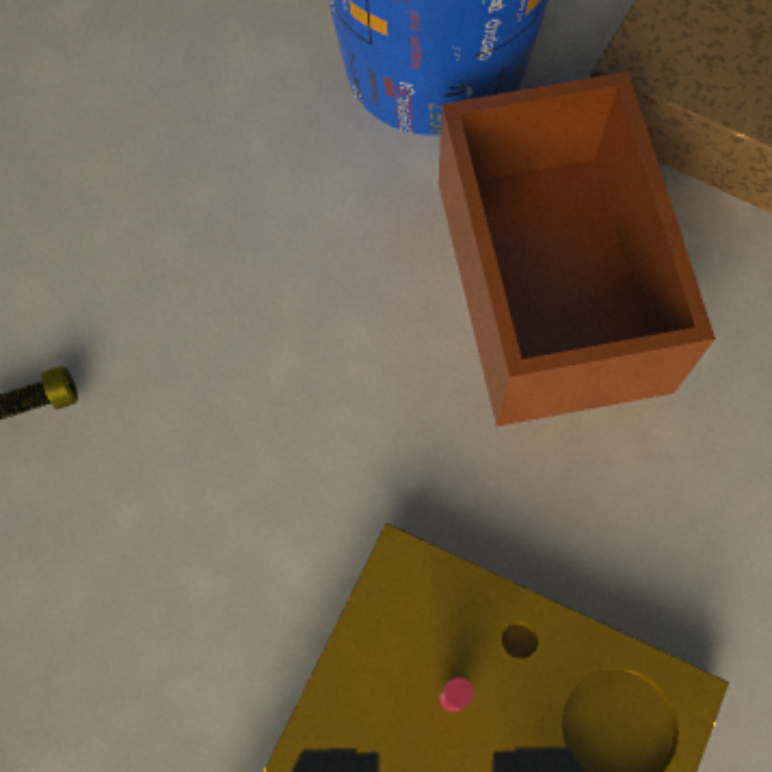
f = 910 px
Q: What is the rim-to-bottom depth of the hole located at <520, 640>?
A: 0.008 m
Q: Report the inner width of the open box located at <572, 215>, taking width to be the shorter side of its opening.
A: 0.059 m
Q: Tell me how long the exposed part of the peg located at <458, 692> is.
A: 0.040 m
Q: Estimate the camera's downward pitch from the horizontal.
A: 68°
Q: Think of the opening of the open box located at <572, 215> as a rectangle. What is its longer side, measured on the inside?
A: 0.099 m
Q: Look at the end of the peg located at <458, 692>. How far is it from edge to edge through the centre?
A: 0.008 m
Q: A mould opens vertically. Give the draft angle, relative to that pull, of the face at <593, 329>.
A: 90°
